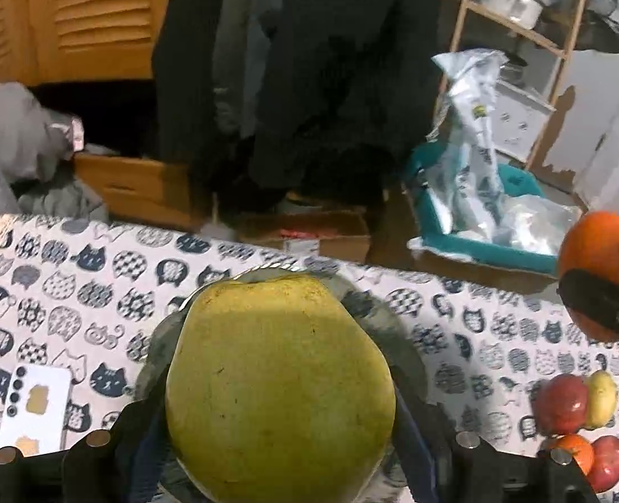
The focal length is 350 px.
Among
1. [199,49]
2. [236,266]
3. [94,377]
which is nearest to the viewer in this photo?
[94,377]

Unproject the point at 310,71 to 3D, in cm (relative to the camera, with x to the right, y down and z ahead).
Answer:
(0.6, -25.0, 43.6)

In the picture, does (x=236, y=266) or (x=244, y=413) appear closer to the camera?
(x=244, y=413)

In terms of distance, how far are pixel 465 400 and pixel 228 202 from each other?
72.1 cm

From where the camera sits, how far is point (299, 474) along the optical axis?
2.73 inches

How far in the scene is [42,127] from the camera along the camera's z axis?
0.516 metres

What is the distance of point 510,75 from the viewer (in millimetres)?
693

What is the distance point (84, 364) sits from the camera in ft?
0.915

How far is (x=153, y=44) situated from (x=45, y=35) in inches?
11.07

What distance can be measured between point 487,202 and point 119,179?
810mm

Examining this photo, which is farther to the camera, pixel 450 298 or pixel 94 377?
pixel 450 298

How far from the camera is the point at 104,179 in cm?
74.8

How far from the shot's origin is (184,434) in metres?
0.072

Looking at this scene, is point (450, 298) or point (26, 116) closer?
point (450, 298)

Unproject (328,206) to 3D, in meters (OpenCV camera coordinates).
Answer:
(0.048, -0.111, 0.849)

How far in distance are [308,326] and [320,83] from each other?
1.501 feet

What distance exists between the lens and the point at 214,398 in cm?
7.2

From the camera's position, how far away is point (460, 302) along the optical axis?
15.21 inches

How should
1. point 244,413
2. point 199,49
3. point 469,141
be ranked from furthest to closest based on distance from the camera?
1. point 469,141
2. point 199,49
3. point 244,413

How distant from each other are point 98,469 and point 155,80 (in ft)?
1.970

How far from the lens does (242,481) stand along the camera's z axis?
2.65 inches

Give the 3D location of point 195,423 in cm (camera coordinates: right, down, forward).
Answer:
(-2.6, 4.0, 7.1)

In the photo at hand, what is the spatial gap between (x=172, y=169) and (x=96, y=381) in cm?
55.2
